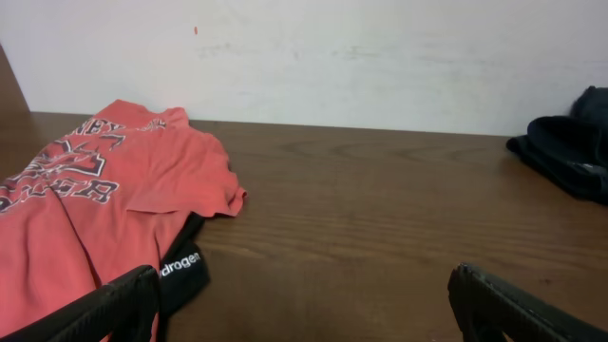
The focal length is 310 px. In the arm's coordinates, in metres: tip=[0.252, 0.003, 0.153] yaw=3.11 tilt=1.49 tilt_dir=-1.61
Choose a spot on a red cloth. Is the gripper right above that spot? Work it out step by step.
Red cloth: pixel (102, 198)
Going straight down, the gripper lands: below the image
Error right in the image ≈ -0.216 m
Error up in the image ≈ 0.210 m
Image right, in the arm's axes = (cos(yaw), sin(yaw)) = (cos(3.11), sin(3.11)) = (-1.000, 0.032)
Image up, in the arm's axes = (-sin(yaw), cos(yaw)) = (-0.032, -1.000)
Move = error right × image right + error up × image up = -0.216 × (-1.000, 0.032) + 0.210 × (-0.032, -1.000) = (0.209, -0.217) m
New position = tip + move = (0.252, 0.003) + (0.209, -0.217) = (0.461, -0.214) m
Distance to move = √(0.209² + (-0.217)²) = 0.301 m
Lined up (within 0.02 m)? 0.301 ≥ 0.02, so no
